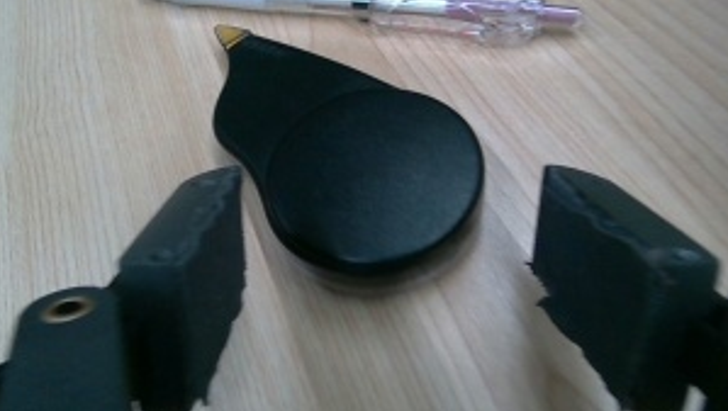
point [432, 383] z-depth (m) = 0.11
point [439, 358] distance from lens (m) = 0.11
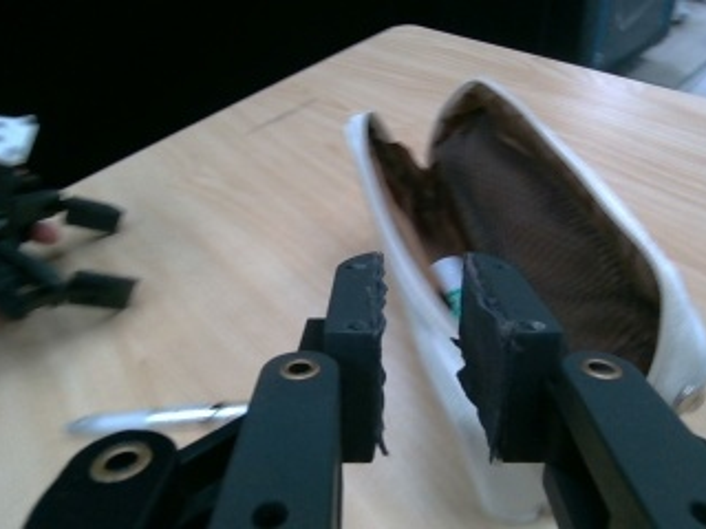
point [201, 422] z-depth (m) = 0.27
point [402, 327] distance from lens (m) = 0.28
